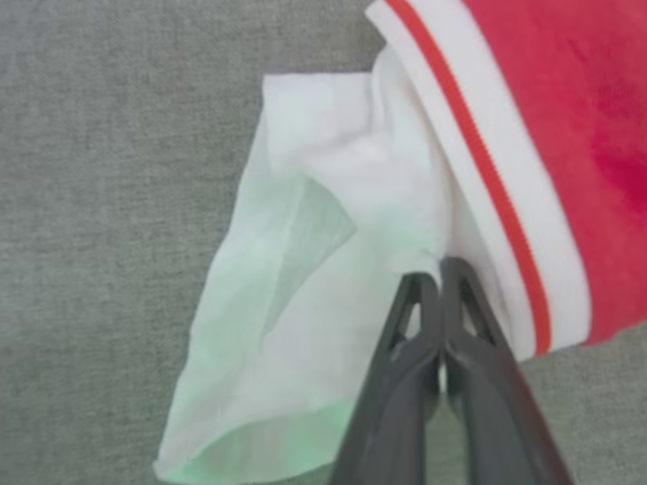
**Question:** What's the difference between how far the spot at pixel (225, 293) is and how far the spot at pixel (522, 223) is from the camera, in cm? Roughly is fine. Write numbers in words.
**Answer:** Three centimetres.

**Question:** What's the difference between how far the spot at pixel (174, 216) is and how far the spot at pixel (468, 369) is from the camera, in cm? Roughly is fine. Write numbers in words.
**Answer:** Six centimetres.

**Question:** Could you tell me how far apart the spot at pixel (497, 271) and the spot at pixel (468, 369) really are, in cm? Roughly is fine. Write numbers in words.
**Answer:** Three centimetres.

